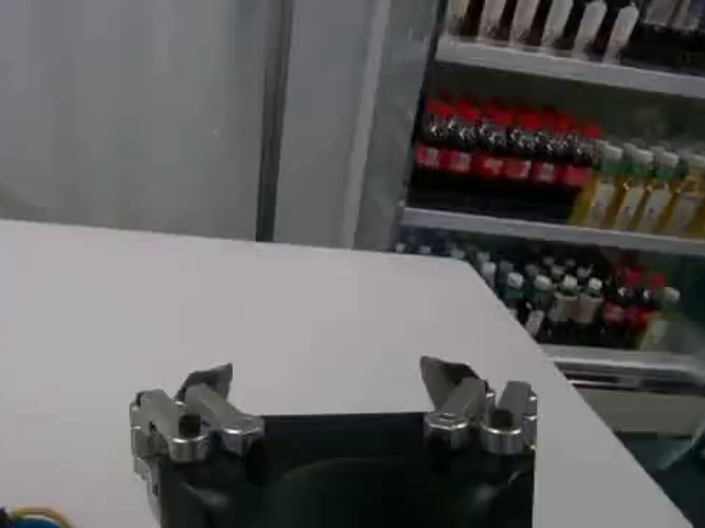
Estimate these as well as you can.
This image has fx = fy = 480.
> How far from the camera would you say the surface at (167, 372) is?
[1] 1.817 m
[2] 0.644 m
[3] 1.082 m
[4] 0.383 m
4
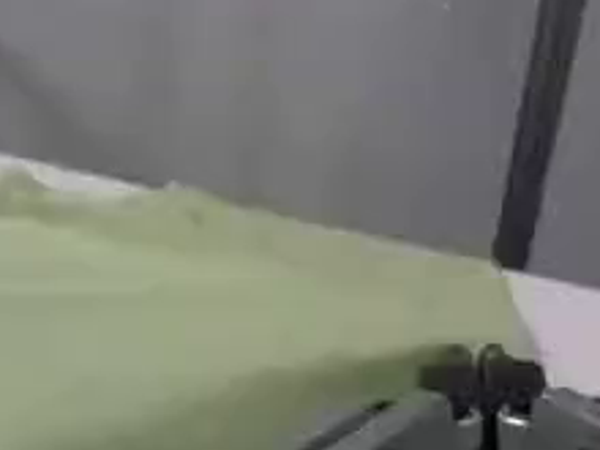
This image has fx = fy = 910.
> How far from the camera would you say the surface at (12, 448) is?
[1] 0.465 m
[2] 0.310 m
2
